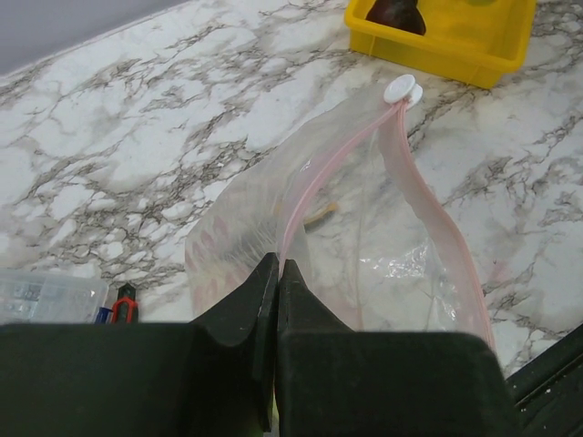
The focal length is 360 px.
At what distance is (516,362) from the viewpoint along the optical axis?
39.2 centimetres

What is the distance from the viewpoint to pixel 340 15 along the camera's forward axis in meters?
0.58

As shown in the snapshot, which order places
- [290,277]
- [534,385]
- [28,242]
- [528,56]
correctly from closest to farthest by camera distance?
[290,277]
[534,385]
[28,242]
[528,56]

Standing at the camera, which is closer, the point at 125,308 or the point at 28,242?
the point at 125,308

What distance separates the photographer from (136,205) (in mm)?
461

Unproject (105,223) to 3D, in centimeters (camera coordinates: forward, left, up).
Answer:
(45.3, 24.1, -0.1)

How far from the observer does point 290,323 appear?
78 millimetres

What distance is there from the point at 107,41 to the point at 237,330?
64.7 centimetres

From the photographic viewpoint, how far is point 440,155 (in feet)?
1.59

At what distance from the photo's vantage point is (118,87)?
1.737 feet

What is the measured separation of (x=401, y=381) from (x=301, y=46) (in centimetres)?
59.8

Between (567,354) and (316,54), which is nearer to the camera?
(567,354)

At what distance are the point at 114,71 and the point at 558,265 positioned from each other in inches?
26.42

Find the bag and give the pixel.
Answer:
(364, 228)

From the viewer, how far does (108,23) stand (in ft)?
1.85

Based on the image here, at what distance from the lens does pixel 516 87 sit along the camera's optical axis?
52.4cm

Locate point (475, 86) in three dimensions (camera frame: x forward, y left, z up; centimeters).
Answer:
(52.2, -26.8, 20.2)

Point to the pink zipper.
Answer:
[310,196]
